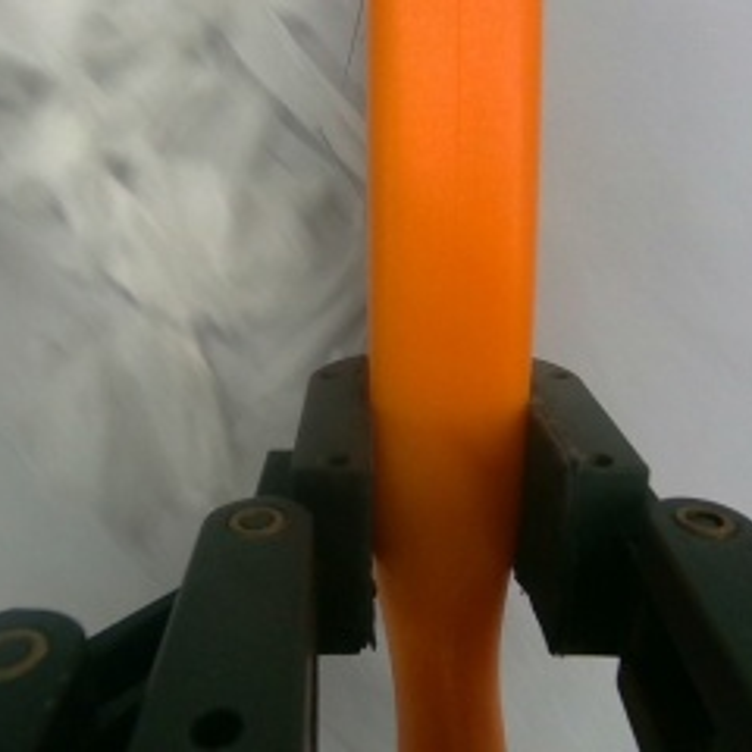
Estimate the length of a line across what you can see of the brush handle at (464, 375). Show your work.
Real size ≈ 2.1 cm
Edges: (371, 375), (527, 375)
Size in the image = 527 − 371 = 156 px
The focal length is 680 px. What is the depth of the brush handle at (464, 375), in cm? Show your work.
Distance from the camera = focal length × real size ÷ size in the image = 680 × 2.1 ÷ 156 = 9.2 cm
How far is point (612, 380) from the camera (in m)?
0.160
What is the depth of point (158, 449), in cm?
15.7
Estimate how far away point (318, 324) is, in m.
0.158
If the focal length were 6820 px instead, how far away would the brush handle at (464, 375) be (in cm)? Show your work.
Distance from the camera = focal length × real size ÷ size in the image = 6820 × 2.1 ÷ 156 = 91.8 cm
